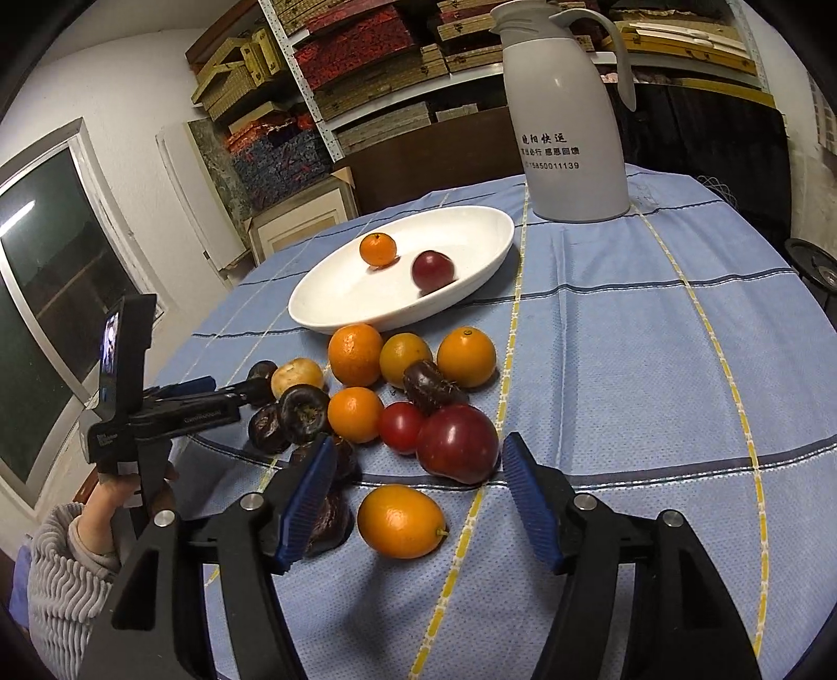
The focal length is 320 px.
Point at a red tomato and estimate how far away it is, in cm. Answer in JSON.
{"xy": [399, 423], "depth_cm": 17.4}
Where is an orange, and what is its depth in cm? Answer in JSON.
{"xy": [399, 522], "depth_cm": 12.2}
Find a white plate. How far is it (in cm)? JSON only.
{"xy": [341, 291], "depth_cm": 37.9}
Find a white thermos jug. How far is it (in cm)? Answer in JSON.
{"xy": [559, 102], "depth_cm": 24.3}
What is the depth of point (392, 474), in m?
0.18
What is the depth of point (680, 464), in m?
0.11
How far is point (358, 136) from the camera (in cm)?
107.1
